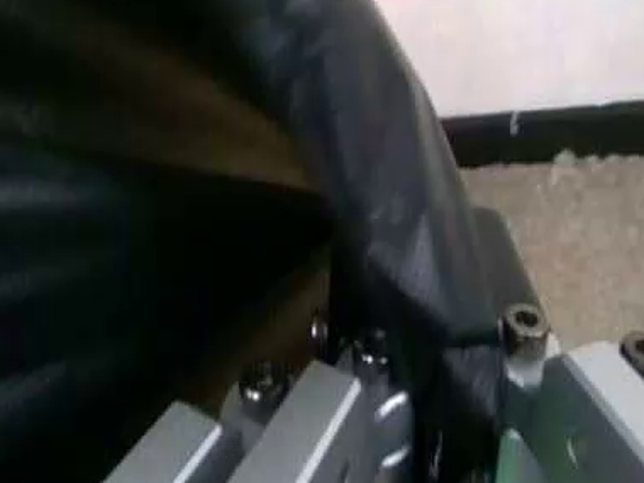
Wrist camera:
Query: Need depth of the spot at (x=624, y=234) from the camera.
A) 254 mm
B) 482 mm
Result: B)
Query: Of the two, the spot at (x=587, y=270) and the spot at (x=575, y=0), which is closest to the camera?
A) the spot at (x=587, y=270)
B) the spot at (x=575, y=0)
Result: B)
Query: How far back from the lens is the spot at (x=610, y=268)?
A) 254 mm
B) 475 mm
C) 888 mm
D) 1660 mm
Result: B)
